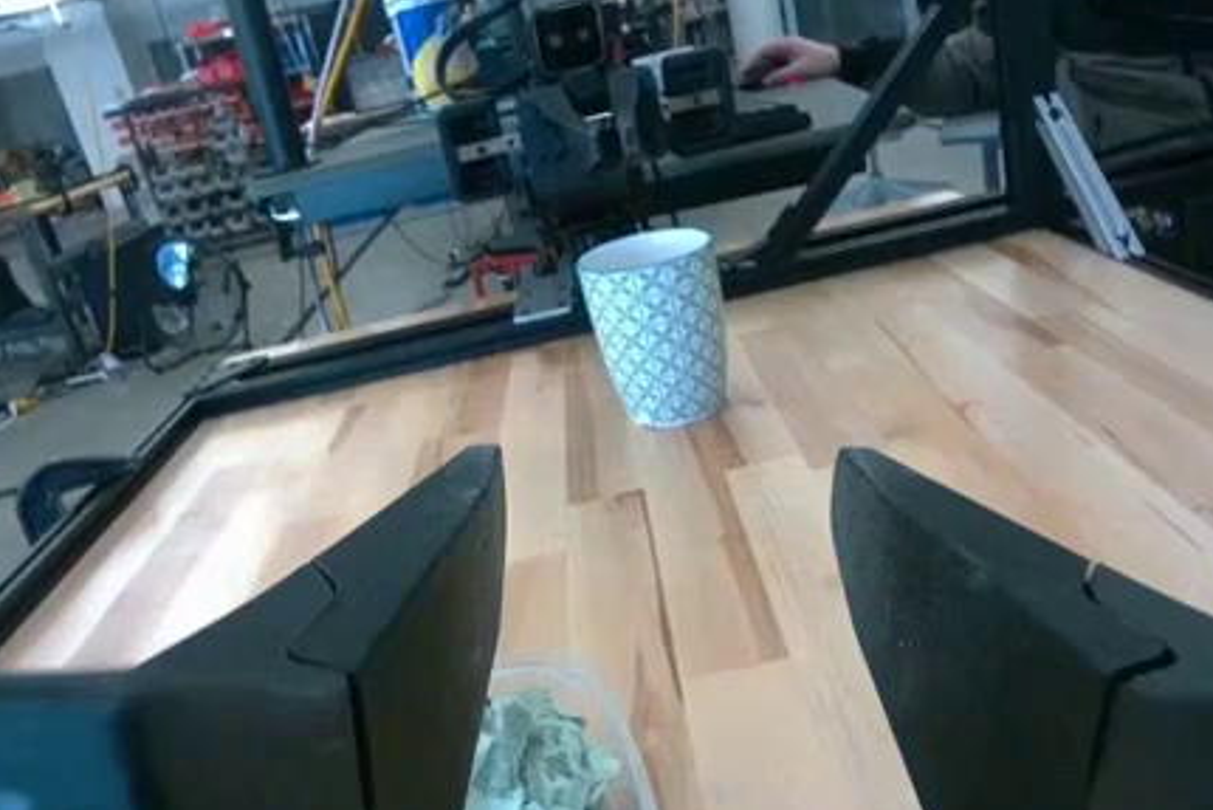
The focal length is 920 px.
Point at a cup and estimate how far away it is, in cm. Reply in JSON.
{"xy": [647, 275], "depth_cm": 49.5}
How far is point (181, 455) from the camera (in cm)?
62.5
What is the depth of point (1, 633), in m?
0.44
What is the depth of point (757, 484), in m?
0.44
